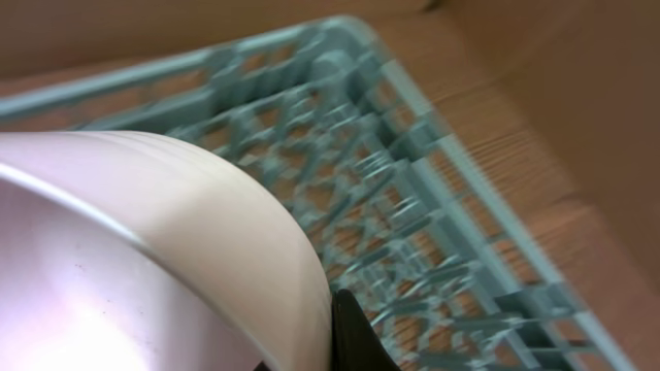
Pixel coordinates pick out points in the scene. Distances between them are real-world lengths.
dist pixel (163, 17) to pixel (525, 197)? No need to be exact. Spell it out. forty-eight centimetres
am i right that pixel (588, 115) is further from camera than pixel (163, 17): yes
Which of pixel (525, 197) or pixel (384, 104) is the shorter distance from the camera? pixel (384, 104)
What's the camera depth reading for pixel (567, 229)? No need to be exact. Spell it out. forty-four centimetres
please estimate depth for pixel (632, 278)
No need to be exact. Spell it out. forty-four centimetres
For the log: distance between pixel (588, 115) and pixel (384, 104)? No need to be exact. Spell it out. twenty-eight centimetres
